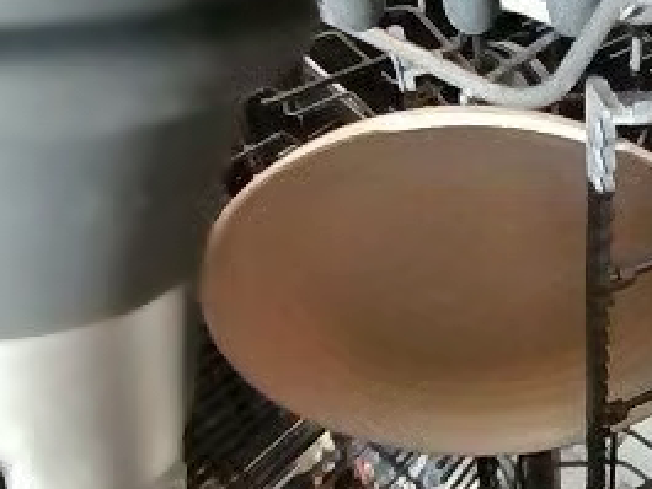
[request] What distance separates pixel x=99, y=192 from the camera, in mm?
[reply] 62 millimeters
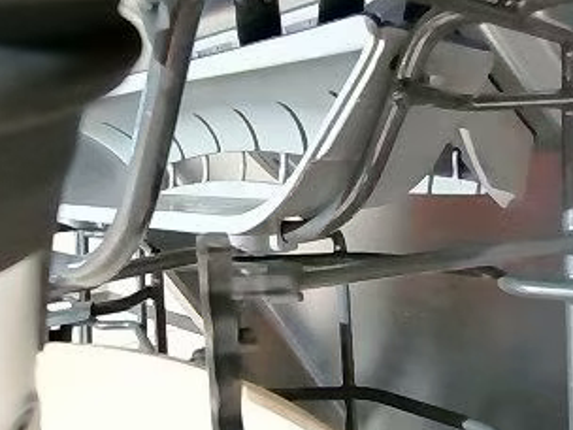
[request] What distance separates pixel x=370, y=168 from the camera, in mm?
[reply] 164 millimeters
